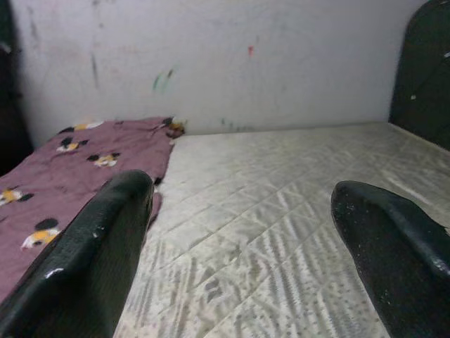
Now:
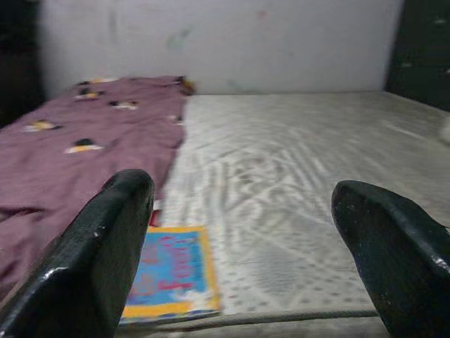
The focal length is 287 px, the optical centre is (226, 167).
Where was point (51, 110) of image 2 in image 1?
[26, 171]
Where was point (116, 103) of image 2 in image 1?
[96, 157]
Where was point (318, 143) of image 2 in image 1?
[305, 217]
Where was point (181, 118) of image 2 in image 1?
[160, 178]
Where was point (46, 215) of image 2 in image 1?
out of view
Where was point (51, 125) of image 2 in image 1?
[20, 194]
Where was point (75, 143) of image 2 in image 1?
[37, 225]
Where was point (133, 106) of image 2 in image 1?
[114, 161]
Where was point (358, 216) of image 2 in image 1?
on the gripper
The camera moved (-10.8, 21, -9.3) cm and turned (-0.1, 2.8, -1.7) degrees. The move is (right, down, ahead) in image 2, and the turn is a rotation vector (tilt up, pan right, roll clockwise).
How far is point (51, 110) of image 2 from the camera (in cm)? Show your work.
Same point in image 1: (26, 171)
Lens distortion: small
With the camera's turn undone = (26, 171) rotated by (0.1, -2.8, 1.7) degrees = (4, 164)
Parallax in y = 164 − 110 = 54 px
Pixels from centre = 164 − 167 = -3 px
Depth = (focal length × move down − pixels from centre × move ahead) / parallax = (287 × 21 − (-3) × (-9.3)) / 54 = (6027 − 27.9) / 54 = 5999.1 / 54 = 111.1 cm
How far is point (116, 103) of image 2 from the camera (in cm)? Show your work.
Same point in image 1: (96, 157)
Lens distortion: small
With the camera's turn undone = (96, 157) rotated by (0.1, -2.8, 1.7) degrees = (79, 152)
Parallax in y = 152 − 103 = 49 px
Pixels from centre = 152 − 167 = -15 px
Depth = (focal length × move down − pixels from centre × move ahead) / parallax = (287 × 21 − (-15) × (-9.3)) / 49 = (6027 − 139.5) / 49 = 5887.5 / 49 = 120.2 cm
